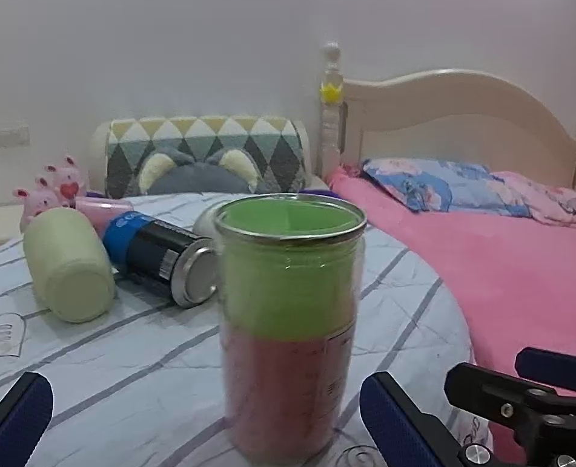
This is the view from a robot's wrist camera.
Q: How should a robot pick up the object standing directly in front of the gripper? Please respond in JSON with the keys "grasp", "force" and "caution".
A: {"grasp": "close the fingers around opposite sides of the cylindrical body", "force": "gentle to moderate", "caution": "keep it upright and avoid knocking over or pushing nearby items"}
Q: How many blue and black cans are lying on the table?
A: One can
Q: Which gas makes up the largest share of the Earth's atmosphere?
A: Nitrogen makes up the largest share of the Earth's atmosphere.
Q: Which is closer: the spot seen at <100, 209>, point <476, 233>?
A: spot seen at <100, 209>
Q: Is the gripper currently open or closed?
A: The gripper is open.
